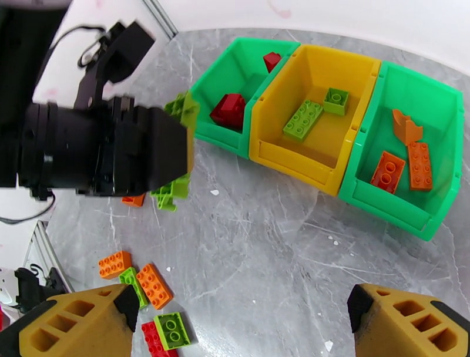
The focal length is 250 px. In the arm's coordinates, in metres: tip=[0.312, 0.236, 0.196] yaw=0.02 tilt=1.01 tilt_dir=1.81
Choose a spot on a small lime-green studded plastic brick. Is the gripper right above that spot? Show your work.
Small lime-green studded plastic brick: at (170, 327)
Going straight down, the gripper lands at: (300, 299)
Error right in the picture ≈ -0.159 m
Error up in the picture ≈ -0.039 m
Picture right, in the arm's axes = (cos(yaw), sin(yaw)) = (cos(0.02), sin(0.02)) = (1.000, 0.020)
Picture up, in the arm's axes = (-sin(yaw), cos(yaw)) = (-0.020, 1.000)
Move = error right × picture right + error up × picture up = -0.159 × (1.000, 0.020) + (-0.039) × (-0.020, 1.000) = (-0.158, -0.042) m
Target = tip + move = (0.312, 0.236) + (-0.158, -0.042) = (0.154, 0.194) m
Distance to move = √((-0.158)² + (-0.042)²) = 0.163 m
Lined up (within 0.02 m)? 0.163 ≥ 0.02, so no
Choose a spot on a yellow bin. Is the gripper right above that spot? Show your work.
Yellow bin: at (315, 68)
Going straight down, the gripper lands at: (300, 299)
Error right in the picture ≈ 0.068 m
Error up in the picture ≈ 0.299 m
Picture right, in the arm's axes = (cos(yaw), sin(yaw)) = (cos(0.02), sin(0.02)) = (1.000, 0.020)
Picture up, in the arm's axes = (-sin(yaw), cos(yaw)) = (-0.020, 1.000)
Move = error right × picture right + error up × picture up = 0.068 × (1.000, 0.020) + 0.299 × (-0.020, 1.000) = (0.062, 0.300) m
Target = tip + move = (0.312, 0.236) + (0.062, 0.300) = (0.374, 0.536) m
Distance to move = √(0.062² + 0.300²) = 0.306 m
Lined up (within 0.02 m)? 0.306 ≥ 0.02, so no
